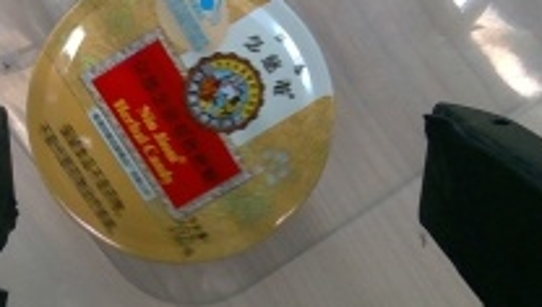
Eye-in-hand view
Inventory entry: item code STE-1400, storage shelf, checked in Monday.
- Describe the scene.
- A round gold tin with a red label and a circular emblem sits on a pale surface, with clear plastic around it. Dark gripper fingers show at the left and right edges of the view.
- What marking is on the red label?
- Yellow lettering and dark characters
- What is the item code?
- The item code is STE-1400.
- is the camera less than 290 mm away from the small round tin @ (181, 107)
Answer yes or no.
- Yes
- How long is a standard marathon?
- A standard marathon is about 42.2 kilometres long.
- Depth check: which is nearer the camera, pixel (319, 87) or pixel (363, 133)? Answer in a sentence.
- Pixel (319, 87) is closest.
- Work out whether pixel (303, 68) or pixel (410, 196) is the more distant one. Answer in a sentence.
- It would be pixel (410, 196).
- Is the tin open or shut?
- Shut
